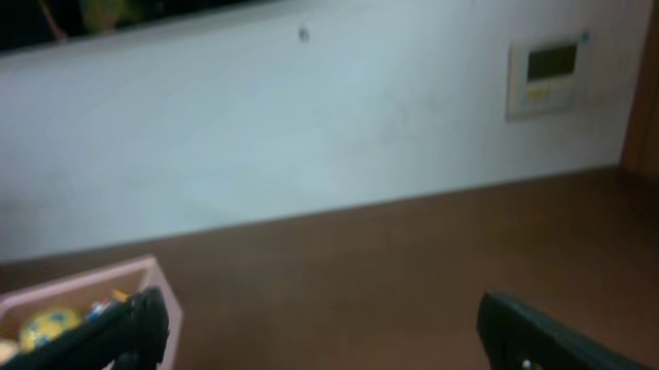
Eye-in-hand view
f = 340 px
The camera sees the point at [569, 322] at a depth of 36.5 cm.
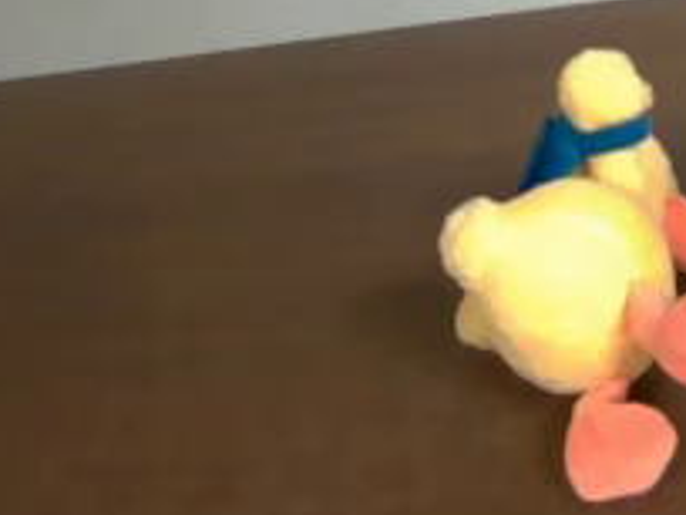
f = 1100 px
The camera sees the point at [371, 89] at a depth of 57.9 cm.
